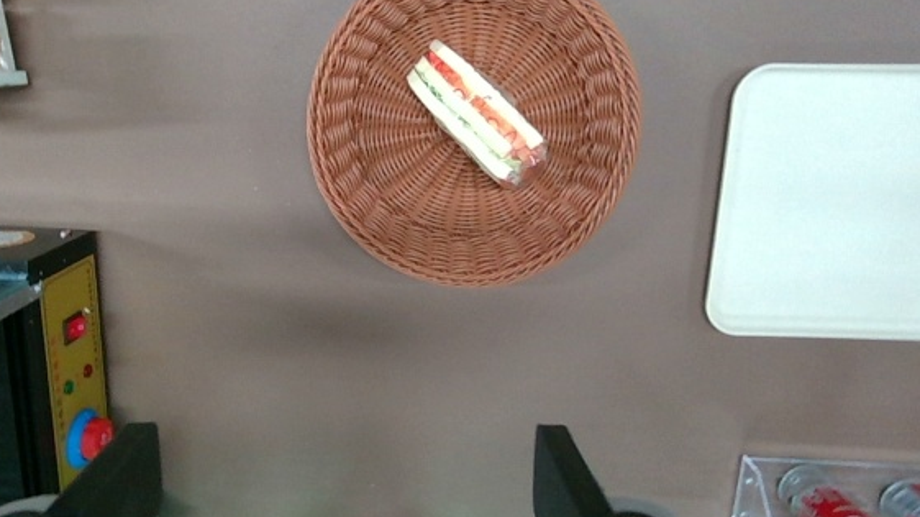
Query: Does the TCP fall short of the sandwich after 59cm along its heading?
Result: no
Query: Work out how much the end effector should move sideways and vertically to point at the sandwich.
Result: right: 7.9cm, then up: 8.6cm
